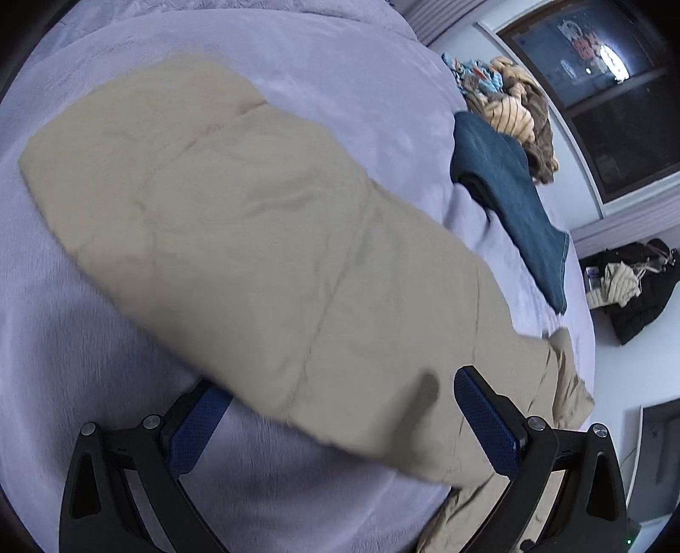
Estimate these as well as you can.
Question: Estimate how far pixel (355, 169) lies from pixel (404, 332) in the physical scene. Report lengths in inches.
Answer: Best guess: 3.7 in.

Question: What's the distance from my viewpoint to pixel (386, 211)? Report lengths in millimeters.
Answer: 142 mm, roughly.

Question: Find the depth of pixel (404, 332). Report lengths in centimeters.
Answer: About 11.7 cm from the camera.

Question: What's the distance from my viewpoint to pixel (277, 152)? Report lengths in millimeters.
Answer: Around 106 mm.

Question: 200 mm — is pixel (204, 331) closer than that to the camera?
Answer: yes

